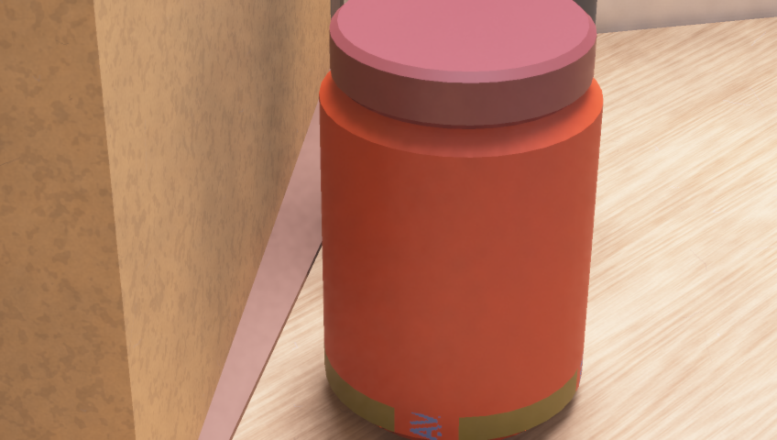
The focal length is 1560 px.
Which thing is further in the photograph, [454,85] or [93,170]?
[454,85]

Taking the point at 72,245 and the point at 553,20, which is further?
the point at 553,20

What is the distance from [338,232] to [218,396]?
0.067 meters

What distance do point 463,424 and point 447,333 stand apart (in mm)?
29

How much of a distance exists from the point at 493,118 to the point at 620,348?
0.389ft

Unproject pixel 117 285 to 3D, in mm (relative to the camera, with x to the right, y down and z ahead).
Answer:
(-58, 14, 332)

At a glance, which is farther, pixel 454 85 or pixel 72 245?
pixel 454 85

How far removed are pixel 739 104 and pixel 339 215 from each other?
0.259 meters

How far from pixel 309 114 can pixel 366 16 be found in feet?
0.622

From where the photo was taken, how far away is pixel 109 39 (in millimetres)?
312

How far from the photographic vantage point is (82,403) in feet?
1.144

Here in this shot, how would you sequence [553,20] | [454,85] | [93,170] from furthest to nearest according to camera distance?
[553,20] → [454,85] → [93,170]

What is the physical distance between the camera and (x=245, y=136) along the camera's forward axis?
45.9 centimetres

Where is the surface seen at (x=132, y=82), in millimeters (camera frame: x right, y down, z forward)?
(-54, -29, 331)

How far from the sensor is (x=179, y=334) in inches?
15.31

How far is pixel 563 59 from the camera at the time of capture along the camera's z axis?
37.2cm

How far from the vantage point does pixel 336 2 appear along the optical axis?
0.637m

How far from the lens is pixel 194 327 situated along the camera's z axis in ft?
1.333

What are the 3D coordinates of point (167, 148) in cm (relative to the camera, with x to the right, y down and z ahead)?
(-5.2, -1.7, 36.5)

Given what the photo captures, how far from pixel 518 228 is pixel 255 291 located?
0.126 metres

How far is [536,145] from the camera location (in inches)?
14.71

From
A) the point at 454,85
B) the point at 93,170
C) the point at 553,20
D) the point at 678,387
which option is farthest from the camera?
the point at 678,387

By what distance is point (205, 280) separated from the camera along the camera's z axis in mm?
416
